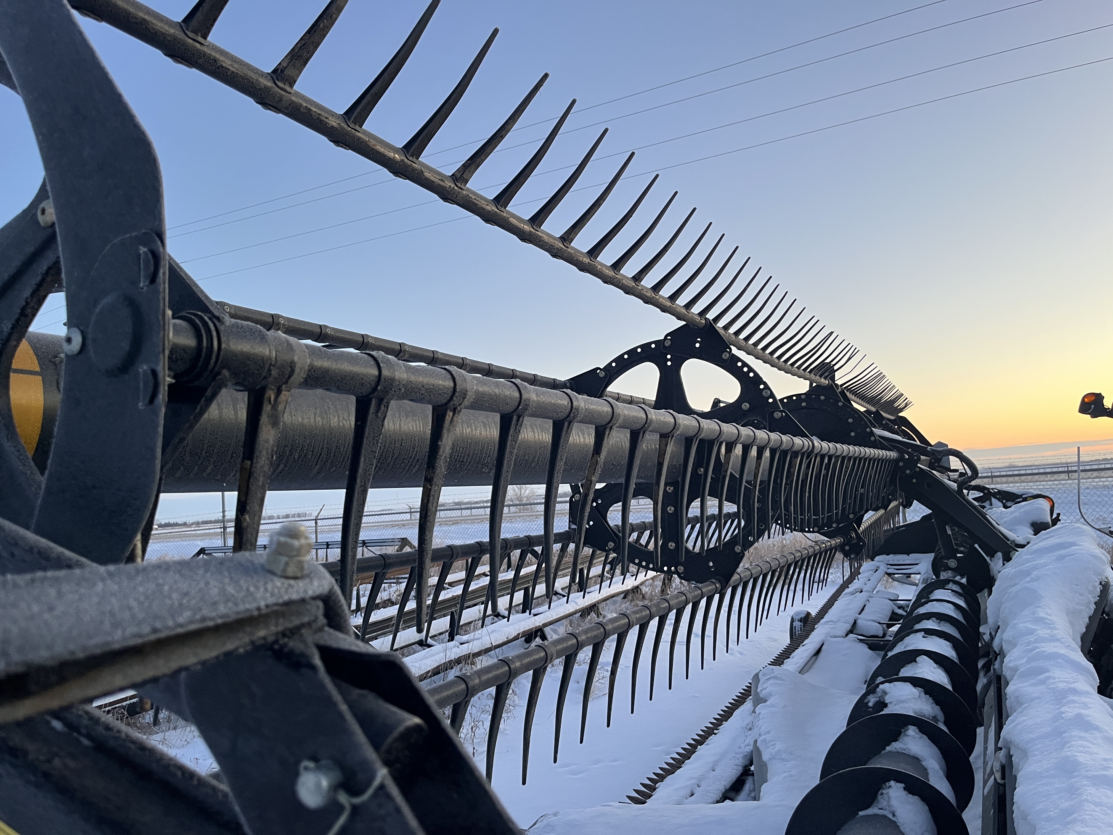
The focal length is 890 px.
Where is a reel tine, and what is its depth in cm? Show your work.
Position in the image: (502, 487)
Opposite edges: (484, 620), (515, 380)
Apparent span = sqrt((515 - 484)**2 + (620 - 380)**2) = 242 px
Real span ~ 27.0 cm
Distance from the camera = focal length * real span / apparent span = 890 * 27.0 / 242 = 99.3 cm
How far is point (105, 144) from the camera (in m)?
0.618
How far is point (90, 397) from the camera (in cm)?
62.6
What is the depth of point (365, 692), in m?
0.457
